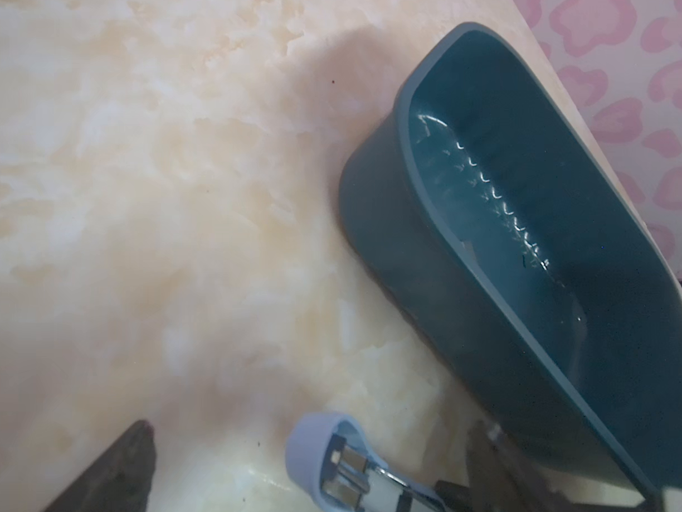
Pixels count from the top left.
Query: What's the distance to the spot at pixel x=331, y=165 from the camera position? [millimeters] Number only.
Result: 215
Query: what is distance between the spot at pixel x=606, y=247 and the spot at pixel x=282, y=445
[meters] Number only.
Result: 0.249
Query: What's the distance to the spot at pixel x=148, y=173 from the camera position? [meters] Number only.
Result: 0.152
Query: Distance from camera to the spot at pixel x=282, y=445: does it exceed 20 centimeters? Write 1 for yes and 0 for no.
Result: 0
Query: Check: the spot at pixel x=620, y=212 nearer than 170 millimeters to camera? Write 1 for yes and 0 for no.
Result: 0
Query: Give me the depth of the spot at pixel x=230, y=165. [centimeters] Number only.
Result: 17.6
